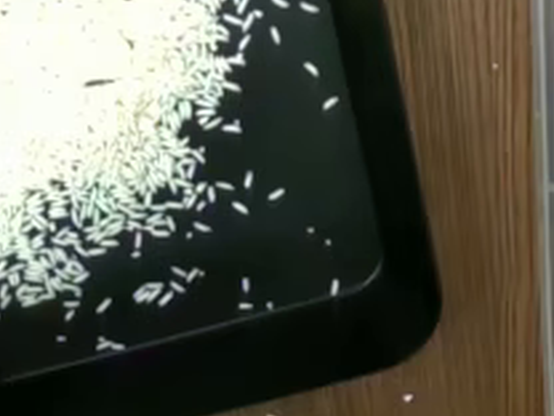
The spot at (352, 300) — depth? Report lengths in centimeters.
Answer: Somewhere near 32.3 centimetres.
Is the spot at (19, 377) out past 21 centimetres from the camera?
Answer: Yes.
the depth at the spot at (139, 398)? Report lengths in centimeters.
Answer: The spot at (139, 398) sits about 31.8 centimetres away.
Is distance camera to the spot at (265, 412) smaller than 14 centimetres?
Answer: No.
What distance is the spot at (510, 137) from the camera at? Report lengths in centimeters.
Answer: The spot at (510, 137) sits about 30.9 centimetres away.
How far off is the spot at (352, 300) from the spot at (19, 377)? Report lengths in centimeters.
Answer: 12.8 centimetres
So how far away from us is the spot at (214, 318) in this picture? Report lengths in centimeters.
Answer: I'd say 32.2 centimetres.
